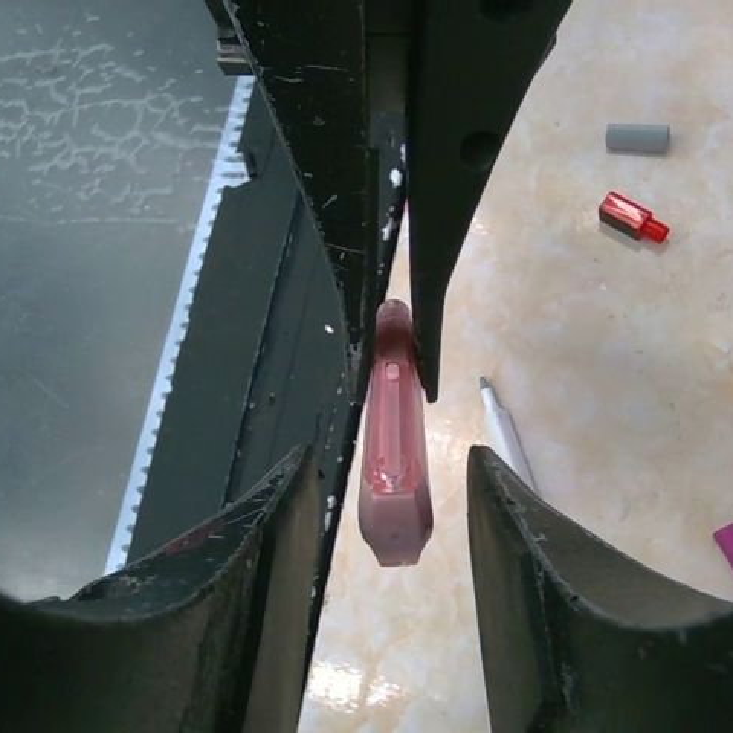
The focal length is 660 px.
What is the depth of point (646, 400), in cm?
30.6
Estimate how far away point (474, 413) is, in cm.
33.0
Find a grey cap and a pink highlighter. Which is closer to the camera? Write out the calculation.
Grey cap: pixel (628, 138), depth ≈ 33.4 cm
Pink highlighter: pixel (394, 510), depth ≈ 12.3 cm
Comparison: 12.3 < 33.4
Closer: pink highlighter
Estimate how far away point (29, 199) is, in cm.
46.2
